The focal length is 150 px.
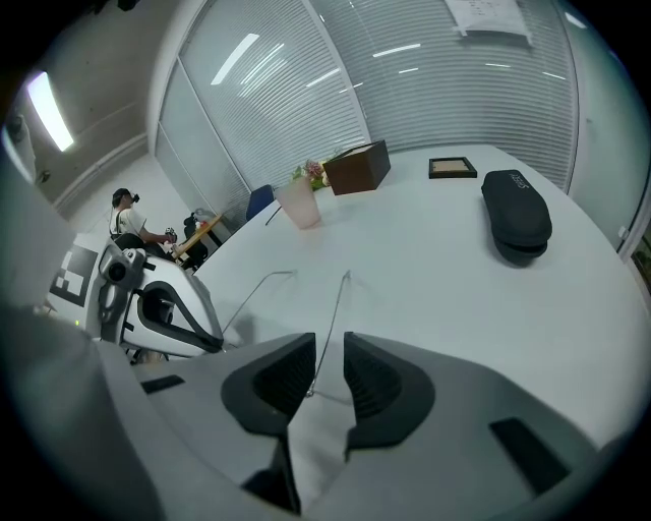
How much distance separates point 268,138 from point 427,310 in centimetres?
121.3

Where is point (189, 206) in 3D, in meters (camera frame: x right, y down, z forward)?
(-2.542, -0.961, 2.152)

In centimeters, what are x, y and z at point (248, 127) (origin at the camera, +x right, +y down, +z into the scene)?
(-56.2, -91.3, 80.5)

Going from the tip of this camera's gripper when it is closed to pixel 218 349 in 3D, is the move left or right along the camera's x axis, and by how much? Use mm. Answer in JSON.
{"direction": "left", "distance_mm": 93}

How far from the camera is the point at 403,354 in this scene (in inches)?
2.72

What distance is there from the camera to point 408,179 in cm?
34.3

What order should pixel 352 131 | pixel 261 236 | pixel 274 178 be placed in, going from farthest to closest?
pixel 274 178 → pixel 352 131 → pixel 261 236

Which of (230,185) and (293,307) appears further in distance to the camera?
(230,185)

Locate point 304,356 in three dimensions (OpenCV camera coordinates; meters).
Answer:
(-0.016, 0.063, 0.089)

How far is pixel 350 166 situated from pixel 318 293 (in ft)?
1.054

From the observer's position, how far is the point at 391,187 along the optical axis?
0.341 metres

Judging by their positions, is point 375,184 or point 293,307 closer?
point 293,307

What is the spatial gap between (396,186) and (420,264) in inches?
10.16

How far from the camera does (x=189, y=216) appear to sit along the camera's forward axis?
226.4 cm

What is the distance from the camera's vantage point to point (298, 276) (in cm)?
22.9

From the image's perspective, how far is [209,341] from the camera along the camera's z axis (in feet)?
0.346

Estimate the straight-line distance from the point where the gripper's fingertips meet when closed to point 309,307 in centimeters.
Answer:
7.3

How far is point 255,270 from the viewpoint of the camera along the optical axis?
29.4cm

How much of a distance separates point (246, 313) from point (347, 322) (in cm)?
15.7

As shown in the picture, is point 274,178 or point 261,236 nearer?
point 261,236

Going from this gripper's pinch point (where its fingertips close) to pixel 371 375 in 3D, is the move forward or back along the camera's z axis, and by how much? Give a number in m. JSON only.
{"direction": "back", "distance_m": 0.036}

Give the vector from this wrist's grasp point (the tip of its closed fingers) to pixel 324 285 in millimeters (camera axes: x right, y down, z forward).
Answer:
(1, -19, 88)

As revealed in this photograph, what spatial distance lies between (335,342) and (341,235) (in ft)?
0.583

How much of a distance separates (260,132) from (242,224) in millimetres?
1234

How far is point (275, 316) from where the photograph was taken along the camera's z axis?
18.6 centimetres

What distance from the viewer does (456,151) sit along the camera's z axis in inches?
16.17

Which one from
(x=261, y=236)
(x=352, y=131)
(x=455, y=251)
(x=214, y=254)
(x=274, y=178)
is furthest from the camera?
(x=274, y=178)
